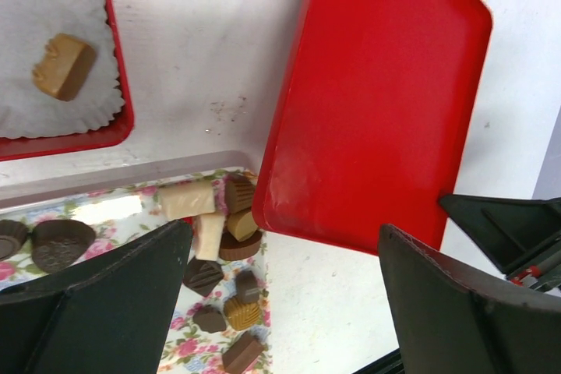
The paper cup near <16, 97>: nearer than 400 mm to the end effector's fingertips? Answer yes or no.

Yes.

